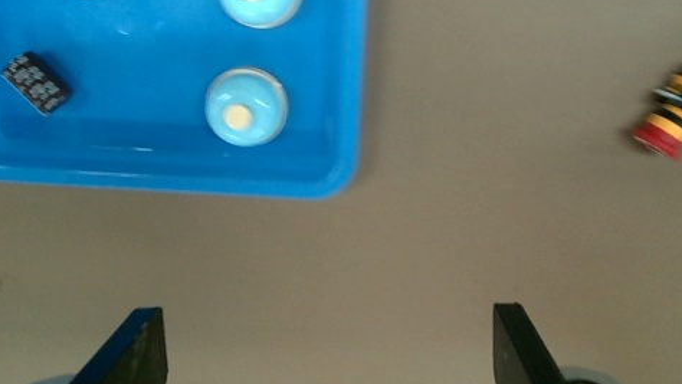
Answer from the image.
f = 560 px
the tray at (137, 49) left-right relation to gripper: left
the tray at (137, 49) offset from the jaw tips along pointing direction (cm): 30.9
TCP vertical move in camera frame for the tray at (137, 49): up
